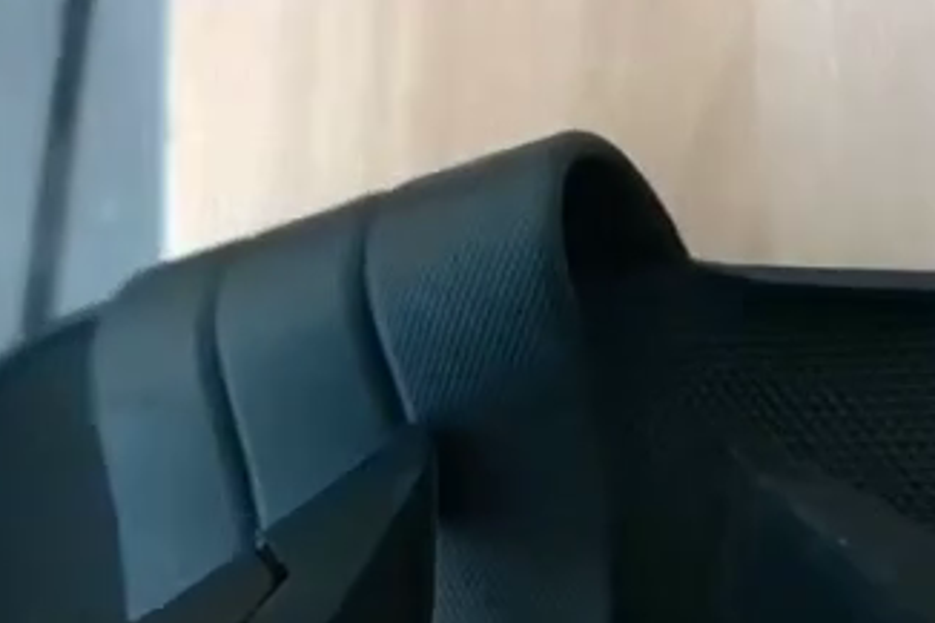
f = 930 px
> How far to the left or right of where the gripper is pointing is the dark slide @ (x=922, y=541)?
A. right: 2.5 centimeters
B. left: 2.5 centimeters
A
